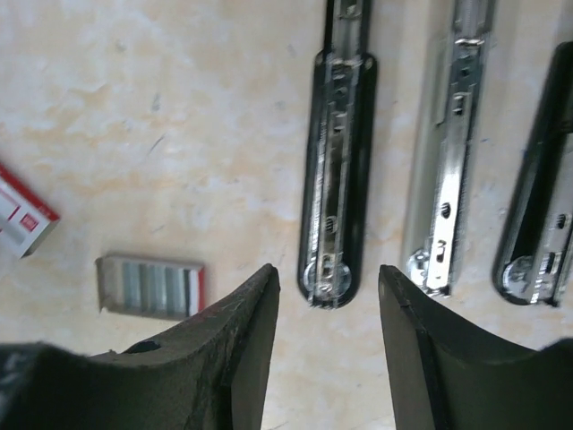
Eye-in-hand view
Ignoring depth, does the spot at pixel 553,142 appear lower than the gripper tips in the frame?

no

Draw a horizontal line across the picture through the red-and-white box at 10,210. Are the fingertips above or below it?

below

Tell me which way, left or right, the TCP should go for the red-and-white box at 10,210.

left

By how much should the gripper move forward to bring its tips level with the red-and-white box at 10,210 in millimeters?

87

